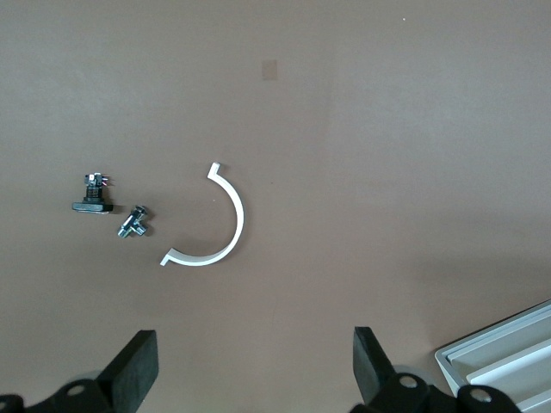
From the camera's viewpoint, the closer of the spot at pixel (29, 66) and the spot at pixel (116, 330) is the spot at pixel (29, 66).
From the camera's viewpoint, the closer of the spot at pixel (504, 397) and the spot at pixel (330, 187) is the spot at pixel (504, 397).
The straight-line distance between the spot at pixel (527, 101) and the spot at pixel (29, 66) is seventy-eight centimetres.
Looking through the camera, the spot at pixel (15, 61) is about fifty-two centimetres away.
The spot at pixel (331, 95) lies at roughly fifty-two centimetres from the camera.
